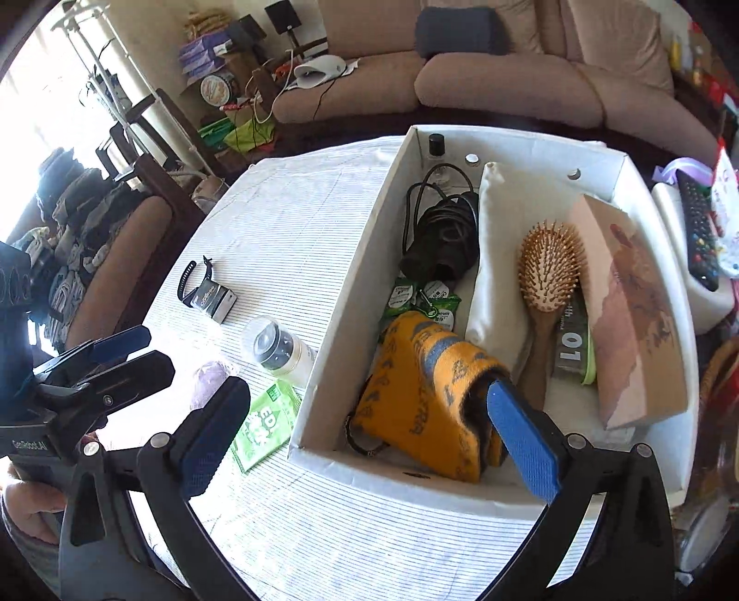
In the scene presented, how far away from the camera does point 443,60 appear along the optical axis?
74.5cm

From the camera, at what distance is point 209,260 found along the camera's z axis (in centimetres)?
46.8

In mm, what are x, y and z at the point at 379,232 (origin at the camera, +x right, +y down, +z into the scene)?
(12, -60, 261)

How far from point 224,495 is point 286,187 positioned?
0.536m

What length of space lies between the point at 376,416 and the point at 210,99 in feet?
6.487

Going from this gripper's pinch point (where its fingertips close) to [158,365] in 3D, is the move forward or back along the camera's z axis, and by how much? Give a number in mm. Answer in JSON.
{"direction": "back", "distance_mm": 24}

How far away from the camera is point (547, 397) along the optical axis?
19.3cm

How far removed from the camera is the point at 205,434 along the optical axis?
2.87 inches

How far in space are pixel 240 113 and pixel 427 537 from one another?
5.403ft

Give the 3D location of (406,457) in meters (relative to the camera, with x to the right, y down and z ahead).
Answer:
(0.034, 0.139, 0.219)

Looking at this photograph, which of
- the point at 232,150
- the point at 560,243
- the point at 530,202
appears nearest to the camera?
the point at 560,243

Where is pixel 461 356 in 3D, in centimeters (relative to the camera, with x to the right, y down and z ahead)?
(5.8, 3.6, 16.8)

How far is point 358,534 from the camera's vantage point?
209 mm

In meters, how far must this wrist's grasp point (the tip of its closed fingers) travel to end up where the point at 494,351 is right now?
0.108

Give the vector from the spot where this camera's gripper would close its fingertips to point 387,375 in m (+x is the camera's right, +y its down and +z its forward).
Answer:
(0.017, 0.034, 0.122)

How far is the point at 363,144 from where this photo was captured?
521 mm

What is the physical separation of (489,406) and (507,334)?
0.114 metres

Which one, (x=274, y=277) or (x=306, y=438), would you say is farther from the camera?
(x=274, y=277)

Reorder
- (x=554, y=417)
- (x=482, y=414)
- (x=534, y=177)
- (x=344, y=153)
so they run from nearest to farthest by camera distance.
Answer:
(x=482, y=414) < (x=554, y=417) < (x=534, y=177) < (x=344, y=153)

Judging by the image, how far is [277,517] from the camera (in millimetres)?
233

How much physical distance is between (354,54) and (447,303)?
4.943ft

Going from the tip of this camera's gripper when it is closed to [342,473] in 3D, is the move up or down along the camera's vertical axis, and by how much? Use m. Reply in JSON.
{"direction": "down", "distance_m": 0.070}

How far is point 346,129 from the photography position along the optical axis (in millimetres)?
961

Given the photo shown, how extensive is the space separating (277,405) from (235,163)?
157.5 centimetres

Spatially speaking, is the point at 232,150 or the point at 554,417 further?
the point at 232,150

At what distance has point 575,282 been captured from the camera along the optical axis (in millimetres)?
211
